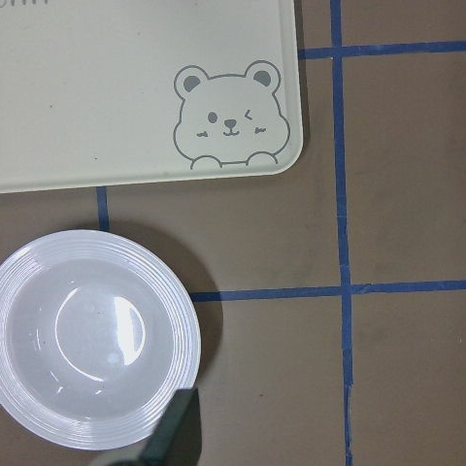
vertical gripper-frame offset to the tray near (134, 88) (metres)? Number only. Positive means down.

-0.168

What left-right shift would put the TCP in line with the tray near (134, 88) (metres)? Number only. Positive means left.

0.178

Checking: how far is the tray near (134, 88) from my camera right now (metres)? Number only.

0.447

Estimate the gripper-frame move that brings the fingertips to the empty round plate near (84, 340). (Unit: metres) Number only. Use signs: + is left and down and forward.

0.239, 0.089, 0.304

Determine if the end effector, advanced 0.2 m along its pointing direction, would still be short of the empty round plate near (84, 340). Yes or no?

Yes

